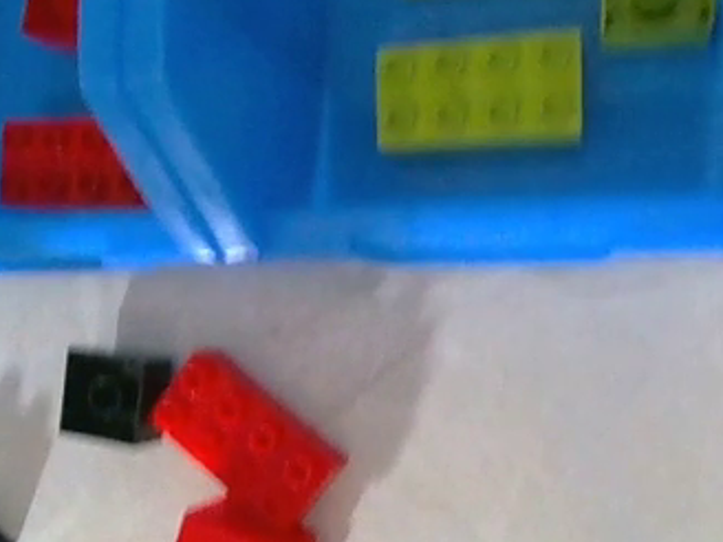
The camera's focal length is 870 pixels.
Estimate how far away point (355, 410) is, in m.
0.304
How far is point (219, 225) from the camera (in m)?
0.244
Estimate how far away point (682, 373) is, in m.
0.275
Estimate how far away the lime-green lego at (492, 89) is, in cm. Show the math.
Actual span ≈ 6.4 cm
Endpoints: (377, 96), (580, 85)
Span in the image = √((580 − 377)² + (96 − 85)²) = 203 px
Distance = focal length × actual span ÷ span in the image = 870 × 6.4 ÷ 203 = 27.4 cm
